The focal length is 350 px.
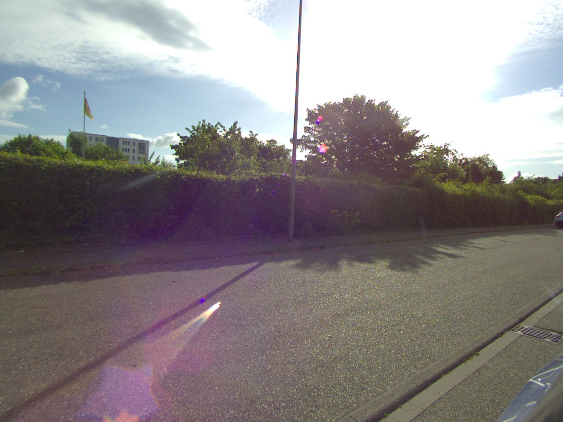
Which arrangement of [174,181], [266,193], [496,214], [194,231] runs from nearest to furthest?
[174,181] → [194,231] → [266,193] → [496,214]

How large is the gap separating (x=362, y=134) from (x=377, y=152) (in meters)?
3.81

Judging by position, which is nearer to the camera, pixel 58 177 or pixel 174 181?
pixel 58 177

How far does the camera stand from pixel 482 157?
3386cm

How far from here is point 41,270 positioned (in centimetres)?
554

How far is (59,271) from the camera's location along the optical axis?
18.7ft

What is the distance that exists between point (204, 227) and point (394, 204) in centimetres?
992

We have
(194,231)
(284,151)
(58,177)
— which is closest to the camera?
(58,177)

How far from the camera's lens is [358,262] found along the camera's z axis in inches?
333

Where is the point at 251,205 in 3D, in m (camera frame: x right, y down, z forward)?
(-0.94, -0.17, 10.70)

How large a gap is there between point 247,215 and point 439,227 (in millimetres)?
12966

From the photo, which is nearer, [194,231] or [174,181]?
[174,181]

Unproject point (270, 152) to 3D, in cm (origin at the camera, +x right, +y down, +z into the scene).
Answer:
(-142, -697, 4287)

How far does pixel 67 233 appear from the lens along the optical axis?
736 centimetres

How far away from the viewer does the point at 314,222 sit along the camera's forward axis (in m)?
12.6

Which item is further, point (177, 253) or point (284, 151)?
point (284, 151)

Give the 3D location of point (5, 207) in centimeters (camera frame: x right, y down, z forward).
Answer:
(-537, -6, 648)

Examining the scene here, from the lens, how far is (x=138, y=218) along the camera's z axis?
29.1ft

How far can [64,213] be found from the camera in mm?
7249

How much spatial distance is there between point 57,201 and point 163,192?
235 cm

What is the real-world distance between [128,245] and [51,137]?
28.5 m

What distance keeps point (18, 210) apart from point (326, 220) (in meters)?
9.48

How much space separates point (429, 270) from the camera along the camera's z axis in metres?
8.17
